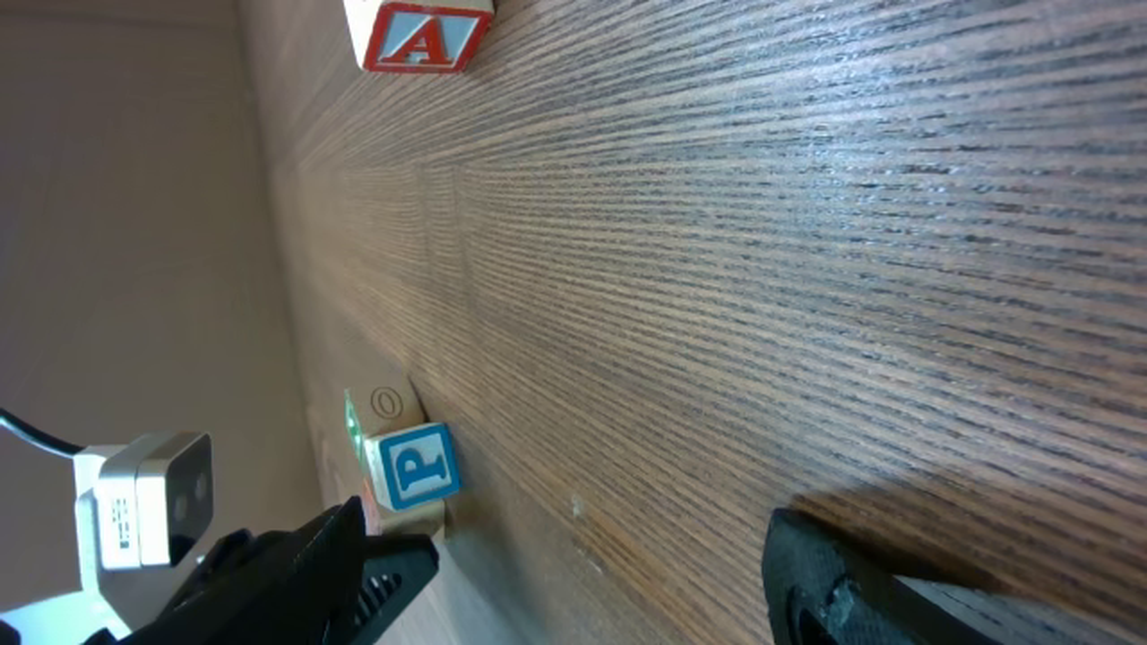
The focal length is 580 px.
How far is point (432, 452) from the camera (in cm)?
23.4
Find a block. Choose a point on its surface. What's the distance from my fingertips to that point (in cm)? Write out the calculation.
Where the fingertips would meet: pixel (566, 534), depth ≈ 9.5 cm
Block: pixel (416, 36), depth ≈ 14.7 cm
Forward = object depth − fingertip depth = 14.7 − 9.5 = 5.2 cm
Right of the fingertips ≈ -3.8 cm
Down from the fingertips ≈ -10.7 cm
Distance = √(forward² + right² + down²) = √(5.2² + (-3.8)² + (-10.7)²) = 12.5 cm
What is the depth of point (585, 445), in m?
0.145
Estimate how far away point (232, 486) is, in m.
0.721
